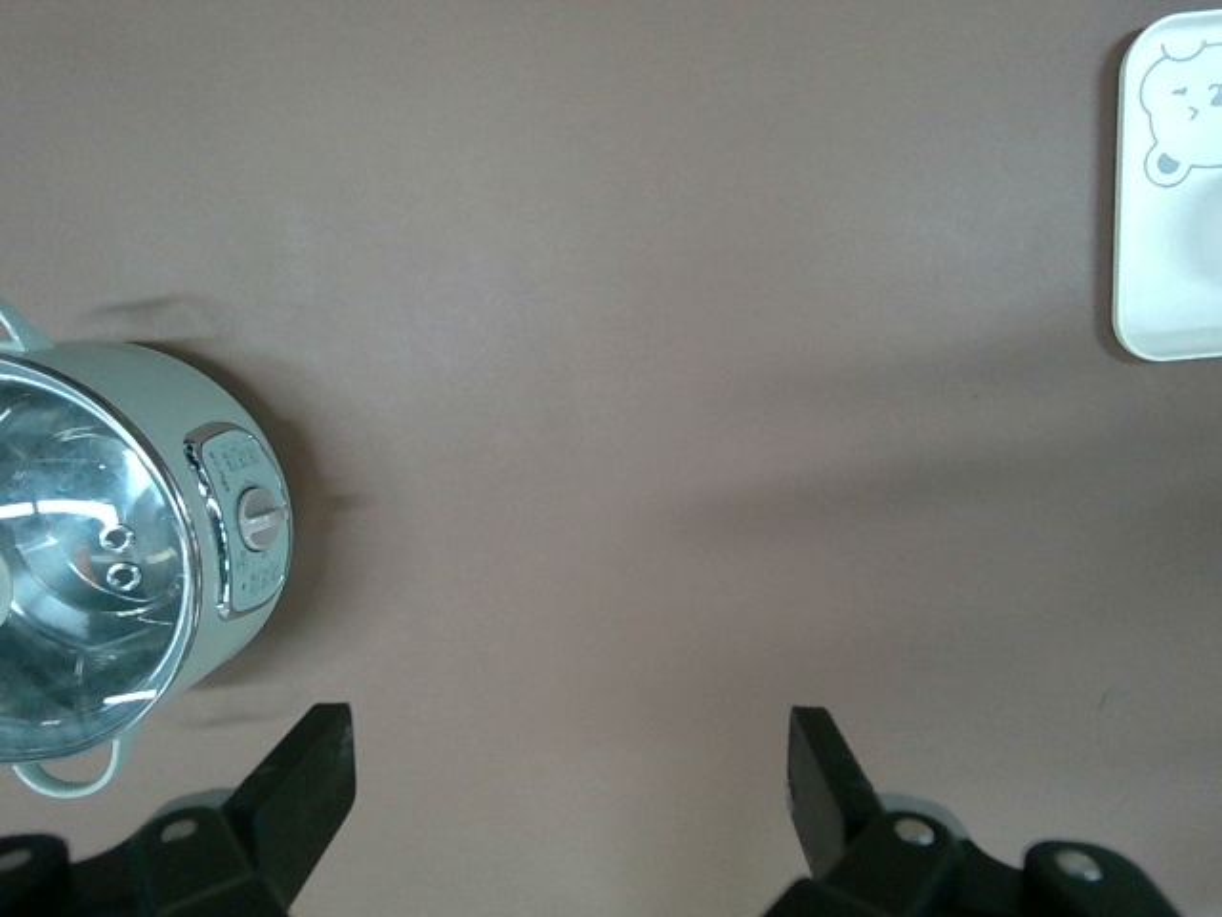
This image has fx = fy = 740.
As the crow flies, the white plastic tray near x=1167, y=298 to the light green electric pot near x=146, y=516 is 71.7 cm.
